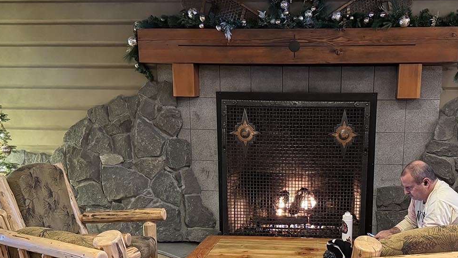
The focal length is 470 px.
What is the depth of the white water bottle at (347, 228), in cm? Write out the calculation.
Edge pixels: (348, 211), (346, 241)
Physical span ≈ 18.0 cm
Span in the image = √((348 − 346)² + (241 − 211)²) = 30 px
Depth = focal length × physical span ÷ span in the image = 470 × 18.0 ÷ 30 = 282.0 cm
